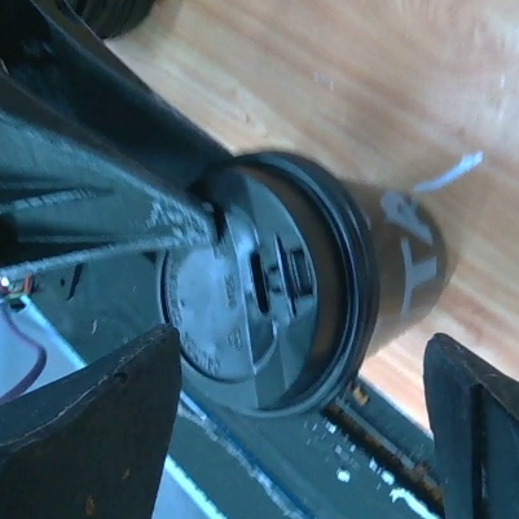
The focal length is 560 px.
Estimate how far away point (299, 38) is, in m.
0.271
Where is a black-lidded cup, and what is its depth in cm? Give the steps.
Position in the image: (289, 299)
Opposite edges: (240, 411), (345, 182)
Size in the image = √((345 − 240)² + (411 − 182)²) = 252 px
Actual size ≈ 8.1 cm
Depth = focal length × actual size ÷ size in the image = 560 × 8.1 ÷ 252 = 18.0 cm
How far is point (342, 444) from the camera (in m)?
0.301
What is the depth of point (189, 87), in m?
0.320
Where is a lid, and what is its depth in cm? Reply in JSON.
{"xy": [254, 289], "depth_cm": 17.2}
